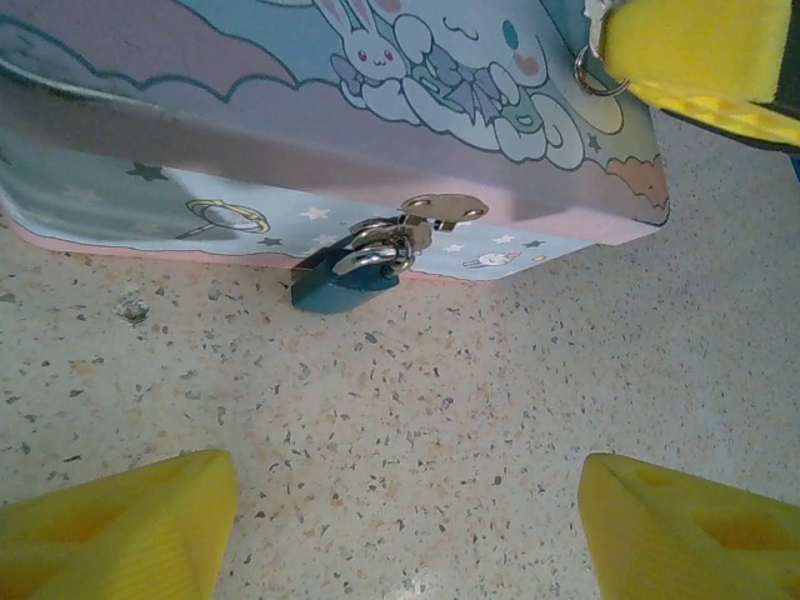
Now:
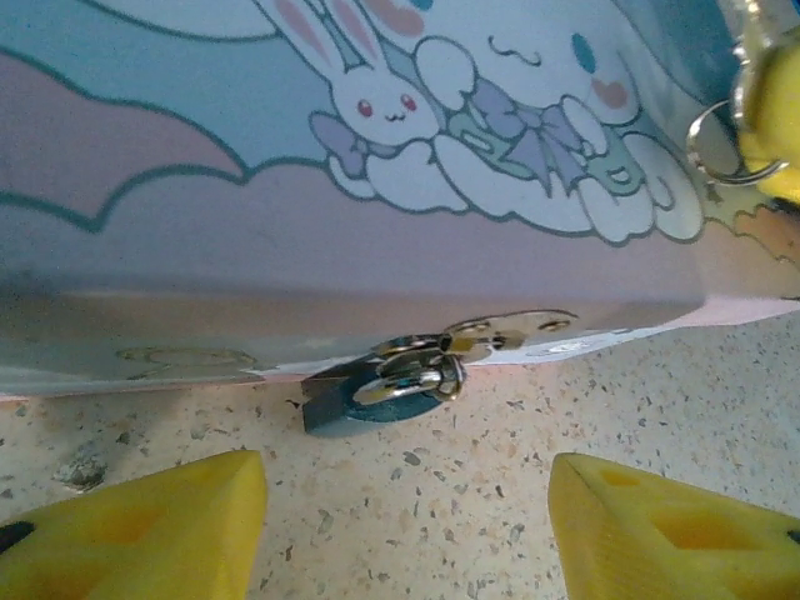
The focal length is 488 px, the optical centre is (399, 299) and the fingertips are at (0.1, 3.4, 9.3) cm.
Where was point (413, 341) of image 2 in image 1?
[379, 222]
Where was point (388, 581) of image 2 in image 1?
[348, 420]
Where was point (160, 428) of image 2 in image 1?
[186, 288]
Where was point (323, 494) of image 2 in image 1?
[303, 352]
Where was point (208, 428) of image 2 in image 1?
[220, 293]
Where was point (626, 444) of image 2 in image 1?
[539, 353]
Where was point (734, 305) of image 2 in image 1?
[599, 218]
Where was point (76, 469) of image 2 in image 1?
[127, 308]
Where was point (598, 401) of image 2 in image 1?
[520, 319]
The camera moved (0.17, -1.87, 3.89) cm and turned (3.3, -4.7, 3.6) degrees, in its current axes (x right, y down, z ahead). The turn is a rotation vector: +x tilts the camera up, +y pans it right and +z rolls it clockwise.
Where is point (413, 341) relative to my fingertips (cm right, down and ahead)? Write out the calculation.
Match in image 1: (379, 222)
Lens distortion: small
With the camera's turn undone = (379, 222) rotated by (-3.3, 4.7, -3.6) degrees = (415, 251)
Disparity in y = 251 − 341 = -90 px
Pixels from centre = 251 − 299 = -48 px
Depth = (focal length × move down − pixels from centre × move ahead) ÷ disparity = (488 × (-1.87) − (-48) × 3.89) ÷ (-90) = (-912.56 − (-186.72)) ÷ (-90) = -725.84 ÷ (-90) = 8.1 cm
Right of the camera = (x − centre x) × depth ÷ focal length = (413 − 399) × 8.1 ÷ 488 = 0.2 cm
Down from the camera = (y − centre y) × depth ÷ focal length = (341 − 299) × 8.1 ÷ 488 = 0.7 cm
Offset = (right, down, depth) − fingertips = (0.2, 0.7, 8.1) − (0.1, 3.4, 9.3) = (0.1, -2.7, -1.2) cm
Between the fingers? no
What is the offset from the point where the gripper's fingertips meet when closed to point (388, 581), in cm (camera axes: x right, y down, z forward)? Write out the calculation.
Match in image 1: (348, 420)
Lens distortion: small
With the camera's turn undone = (348, 420) rotated by (-3.3, 4.7, -3.6) degrees = (396, 451)
Disparity in y = 451 − 581 = -130 px
Pixels from centre = 451 − 299 = 152 px
Depth = (focal length × move down − pixels from centre × move ahead) ÷ disparity = (488 × (-1.87) − 152 × 3.89) ÷ (-130) = (-912.56 − 591.28) ÷ (-130) = -1503.84 ÷ (-130) = 11.6 cm
Right of the camera = (x − centre x) × depth ÷ focal length = (388 − 399) × 11.6 ÷ 488 = -0.3 cm
Down from the camera = (y − centre y) × depth ÷ focal length = (581 − 299) × 11.6 ÷ 488 = 6.7 cm
Offset = (right, down, depth) − fingertips = (-0.3, 6.7, 11.6) − (0.1, 3.4, 9.3) = (-0.4, 3.3, 2.3) cm
Between the fingers? no
